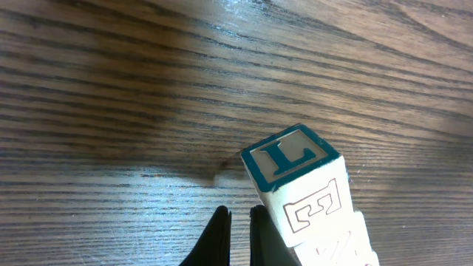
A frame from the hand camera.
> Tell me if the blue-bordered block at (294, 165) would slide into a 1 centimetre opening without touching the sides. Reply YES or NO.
NO.
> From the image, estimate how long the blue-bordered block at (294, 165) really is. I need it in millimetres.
42 millimetres.
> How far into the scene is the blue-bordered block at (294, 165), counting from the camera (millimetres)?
82 millimetres.
